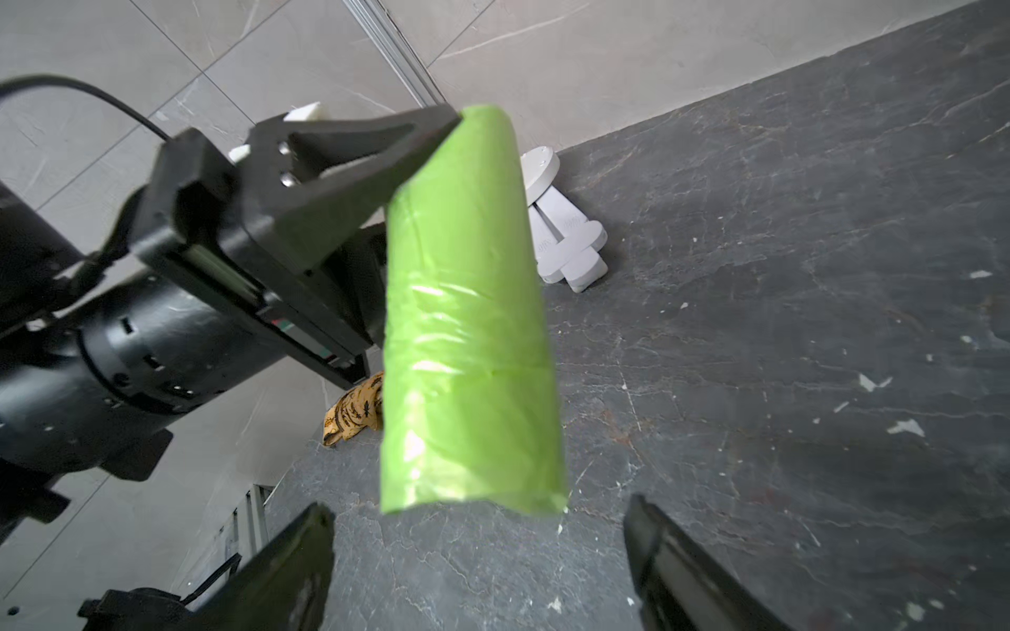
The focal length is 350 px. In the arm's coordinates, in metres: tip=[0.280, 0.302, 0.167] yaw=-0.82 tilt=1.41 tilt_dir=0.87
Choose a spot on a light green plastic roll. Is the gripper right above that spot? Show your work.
Light green plastic roll: at (447, 343)
Spot straight below the gripper: (488, 517)
Error right in the picture ≈ 0.012 m (measured in the arm's xy plane; from this camera angle, the point appears left of the landing spot)
Error up in the picture ≈ 0.026 m
Picture right, in the arm's axes = (cos(yaw), sin(yaw)) = (cos(-0.82), sin(-0.82)) = (0.682, -0.731)
Picture up, in the arm's axes = (-sin(yaw), cos(yaw)) = (0.731, 0.682)
Move = error right × picture right + error up × picture up = 0.012 × (0.682, -0.731) + 0.026 × (0.731, 0.682) = (0.027, 0.009) m
New position = tip + move = (0.280, 0.302) + (0.027, 0.009) = (0.307, 0.311) m
Distance to move = √(0.027² + 0.009²) = 0.028 m
Lined up (within 0.02 m)? 0.028 ≥ 0.02, so no
